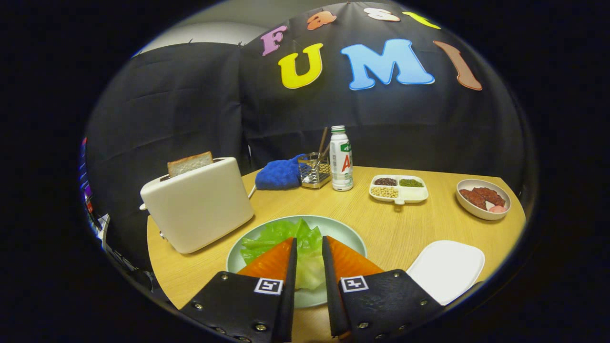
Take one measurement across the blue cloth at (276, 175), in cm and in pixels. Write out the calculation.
Real size ≈ 15.6 cm
Edge pixels: (254, 181), (298, 170)
Size in the image = √((298 - 254)² + (181 - 170)²) = 45 px
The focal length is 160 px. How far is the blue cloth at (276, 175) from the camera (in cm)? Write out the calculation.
Depth = focal length · real size / size in the image = 160 · 15.6 / 45 = 55.5 cm
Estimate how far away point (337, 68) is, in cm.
53.0
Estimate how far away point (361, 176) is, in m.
0.55
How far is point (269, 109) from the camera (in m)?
0.84
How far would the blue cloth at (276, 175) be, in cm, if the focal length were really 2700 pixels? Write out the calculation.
Depth = focal length · real size / size in the image = 2700 · 15.6 / 45 = 936.0 cm
